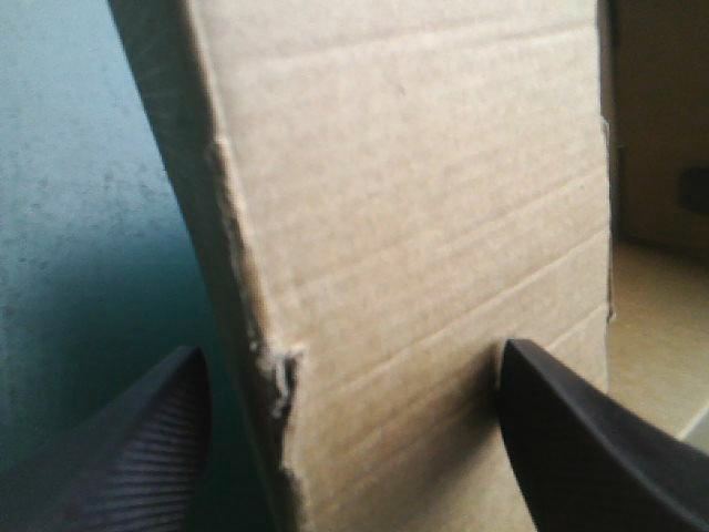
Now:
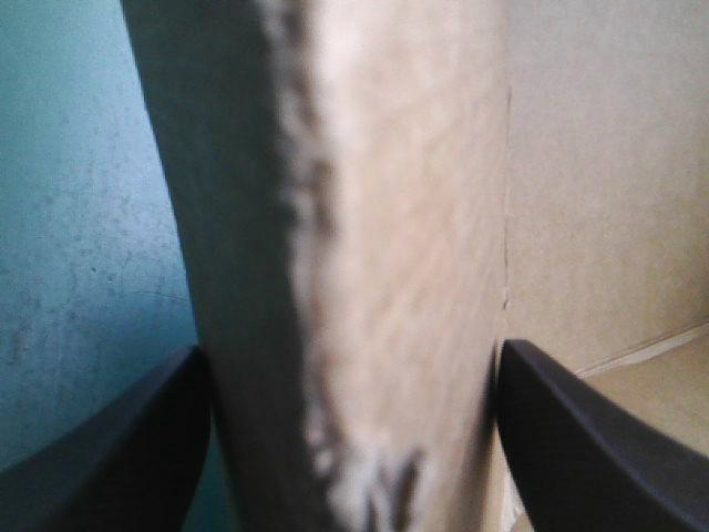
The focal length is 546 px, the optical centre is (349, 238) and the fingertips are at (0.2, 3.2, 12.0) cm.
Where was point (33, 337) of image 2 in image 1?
out of view
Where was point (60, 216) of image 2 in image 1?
out of view
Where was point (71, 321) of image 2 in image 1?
[8, 318]
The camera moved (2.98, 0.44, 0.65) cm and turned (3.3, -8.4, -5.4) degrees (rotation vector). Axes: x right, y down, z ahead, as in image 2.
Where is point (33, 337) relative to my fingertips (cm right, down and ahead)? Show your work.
Same point in image 1: out of view, so can't triangulate
Depth ≈ 29.0 cm
Right of the camera ≈ -16.6 cm
Down from the camera ≈ 5.2 cm
Offset = (right, down, depth) − fingertips = (-16.6, 5.2, 29.0) − (0.2, 3.2, 12.0) = (-16.8, 2.0, 17.0) cm
Between the fingers? no
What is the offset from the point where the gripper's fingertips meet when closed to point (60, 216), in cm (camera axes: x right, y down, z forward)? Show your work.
Same point in image 1: out of view, so can't triangulate
Depth ≈ 31.0 cm
Right of the camera ≈ -16.2 cm
Down from the camera ≈ -1.2 cm
Offset = (right, down, depth) − fingertips = (-16.2, -1.2, 31.0) − (0.2, 3.2, 12.0) = (-16.4, -4.4, 19.0) cm
Between the fingers? no
